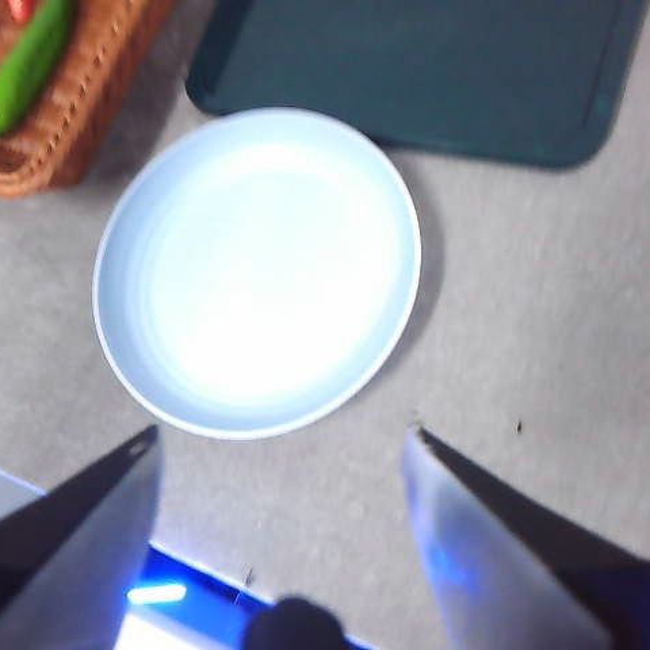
(1) If every pixel's x were replaced by width minus x, which side would the pepper at (16,84) land on, right or left?
Solution: right
(2) Reading the camera's view from left to right, is the gripper reached before the pepper at (16,84)?
Solution: no
